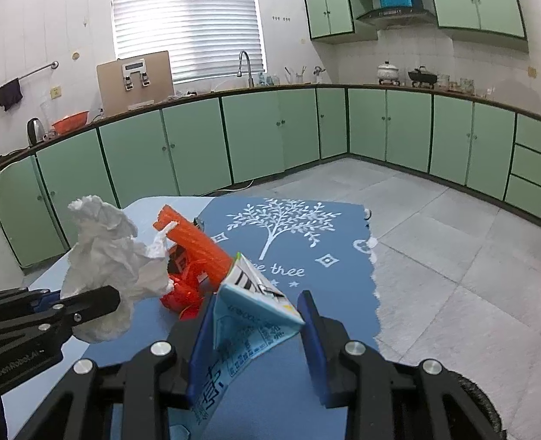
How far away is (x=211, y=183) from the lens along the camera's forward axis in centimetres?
189.9

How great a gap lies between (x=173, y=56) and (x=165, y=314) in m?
2.266

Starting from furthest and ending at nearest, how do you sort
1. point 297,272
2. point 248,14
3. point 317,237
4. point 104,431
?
point 248,14 > point 317,237 > point 297,272 > point 104,431

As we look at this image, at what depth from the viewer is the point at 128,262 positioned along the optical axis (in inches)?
5.81

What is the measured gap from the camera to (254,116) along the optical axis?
1.889 meters

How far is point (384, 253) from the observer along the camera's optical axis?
3.862ft

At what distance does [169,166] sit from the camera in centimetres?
166.9

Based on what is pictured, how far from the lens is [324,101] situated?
2234mm

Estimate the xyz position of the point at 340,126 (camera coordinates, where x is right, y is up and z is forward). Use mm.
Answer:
(702, 932, 2448)

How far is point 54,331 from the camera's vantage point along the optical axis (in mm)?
82

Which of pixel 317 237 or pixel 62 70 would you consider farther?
pixel 62 70

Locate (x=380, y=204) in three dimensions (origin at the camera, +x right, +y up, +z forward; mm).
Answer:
(724, 106, 1624)

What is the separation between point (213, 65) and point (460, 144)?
2.175 metres

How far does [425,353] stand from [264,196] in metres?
1.481

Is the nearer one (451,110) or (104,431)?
(104,431)

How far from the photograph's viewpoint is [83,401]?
0.145 feet

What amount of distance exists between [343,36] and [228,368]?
121.62 inches
